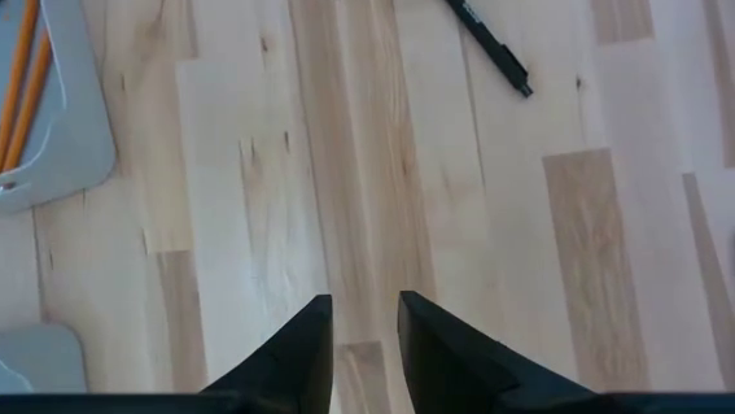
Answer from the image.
[request] If this photo were turned upside down, would the thin orange wooden pencil at pixel (22, 33) show up to the left or right of the black pen at pixel (499, 53)?
[reply] right
[request] Which gripper side, left or right, should face away from the thin orange wooden pencil at pixel (22, 33) for a sideways push, as the camera sees it?
[reply] right
